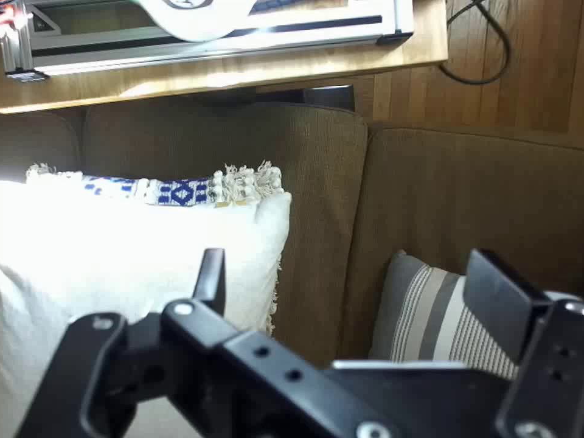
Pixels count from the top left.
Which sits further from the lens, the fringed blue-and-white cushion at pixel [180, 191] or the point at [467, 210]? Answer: point at [467, 210]
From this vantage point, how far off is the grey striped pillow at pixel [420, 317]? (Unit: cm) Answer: 80.5
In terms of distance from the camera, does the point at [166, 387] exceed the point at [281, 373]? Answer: yep
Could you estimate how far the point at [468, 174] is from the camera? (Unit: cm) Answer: 88.2
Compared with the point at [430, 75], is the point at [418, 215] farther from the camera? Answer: nope
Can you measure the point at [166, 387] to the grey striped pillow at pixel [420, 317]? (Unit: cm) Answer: 74.9
